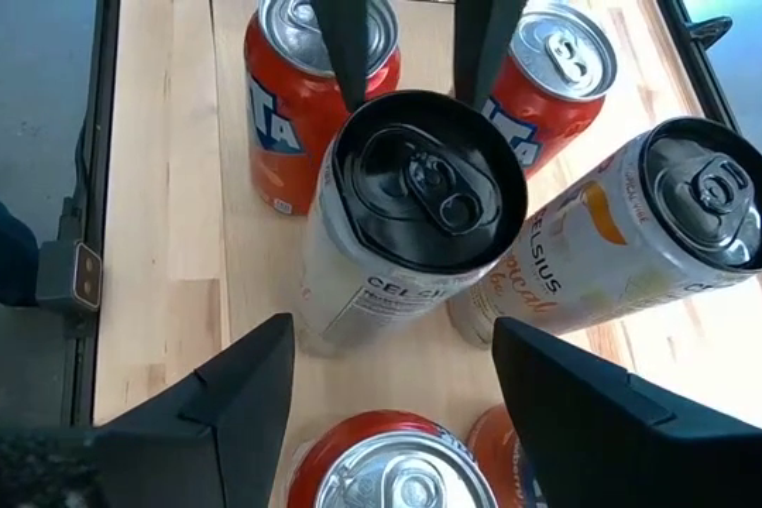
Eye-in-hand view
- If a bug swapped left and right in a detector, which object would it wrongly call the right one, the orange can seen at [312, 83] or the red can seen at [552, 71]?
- The orange can
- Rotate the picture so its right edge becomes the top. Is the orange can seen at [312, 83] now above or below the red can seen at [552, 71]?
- Below
